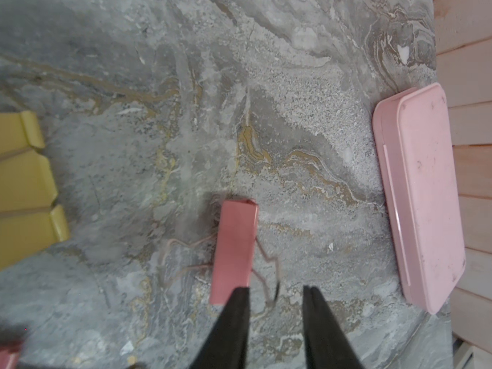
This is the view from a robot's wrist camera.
The lateral shift required before the jaws line up with the yellow clip @ (0, 187) is 0.100 meters left.
From the fingertips, the distance to the pink clip @ (234, 247) comes to 0.051 meters.
In the wrist view, the vertical jog that puts the tool tip in line with the yellow clip @ (0, 187) is 0.041 meters up.
To be in line with the pink case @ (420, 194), the fingertips should slide 0.127 meters right.
The pink case lies ahead of the gripper tips, along the gripper axis, by 0.122 meters.
